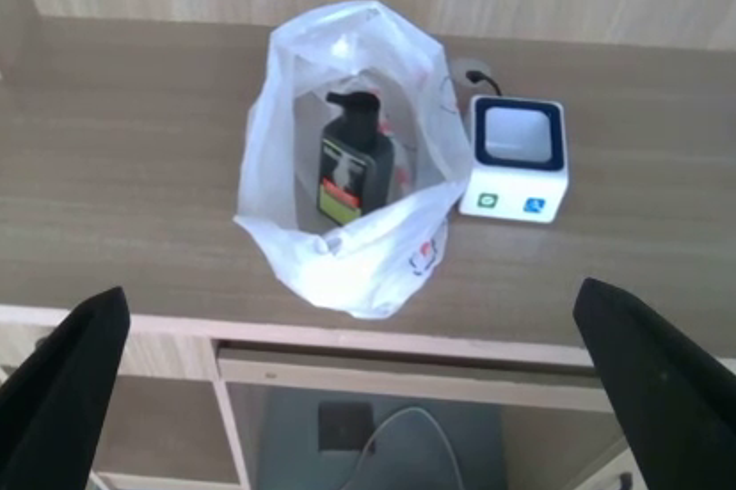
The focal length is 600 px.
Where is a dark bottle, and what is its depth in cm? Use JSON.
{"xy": [356, 151], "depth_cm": 48.8}
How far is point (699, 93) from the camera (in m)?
0.689
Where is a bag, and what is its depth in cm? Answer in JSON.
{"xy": [349, 48], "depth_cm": 61.4}
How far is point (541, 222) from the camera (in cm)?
57.5
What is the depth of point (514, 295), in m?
0.527
